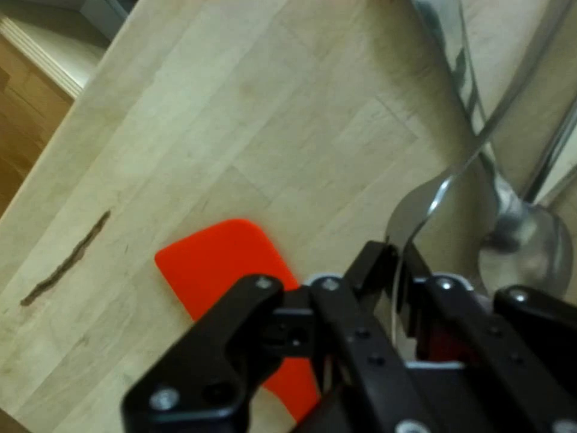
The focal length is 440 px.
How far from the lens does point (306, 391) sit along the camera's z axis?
0.121 meters

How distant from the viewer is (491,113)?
159 mm

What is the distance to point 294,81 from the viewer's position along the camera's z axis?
0.170 m

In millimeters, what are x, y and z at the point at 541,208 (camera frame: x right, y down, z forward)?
(95, -3, 164)

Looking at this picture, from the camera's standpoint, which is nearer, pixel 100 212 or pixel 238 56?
pixel 238 56

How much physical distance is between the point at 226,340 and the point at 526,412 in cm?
6.1

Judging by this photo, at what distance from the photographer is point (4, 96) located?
4.221 ft

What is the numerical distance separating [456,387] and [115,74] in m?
0.170

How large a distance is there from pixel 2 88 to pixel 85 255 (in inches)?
52.55

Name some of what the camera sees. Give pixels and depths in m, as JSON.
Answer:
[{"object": "spoon", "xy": [528, 253], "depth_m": 0.169}, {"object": "thin silver utensil", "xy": [424, 201], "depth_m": 0.169}]

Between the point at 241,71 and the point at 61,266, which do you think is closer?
the point at 241,71

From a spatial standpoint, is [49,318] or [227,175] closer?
[227,175]

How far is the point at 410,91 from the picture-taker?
162 mm

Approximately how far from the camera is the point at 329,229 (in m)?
0.187

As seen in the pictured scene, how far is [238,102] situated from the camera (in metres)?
0.177

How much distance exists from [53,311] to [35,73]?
1239mm

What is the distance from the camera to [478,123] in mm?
161

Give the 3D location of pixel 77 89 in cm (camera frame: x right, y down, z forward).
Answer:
(-13.9, -8.4, 29.4)
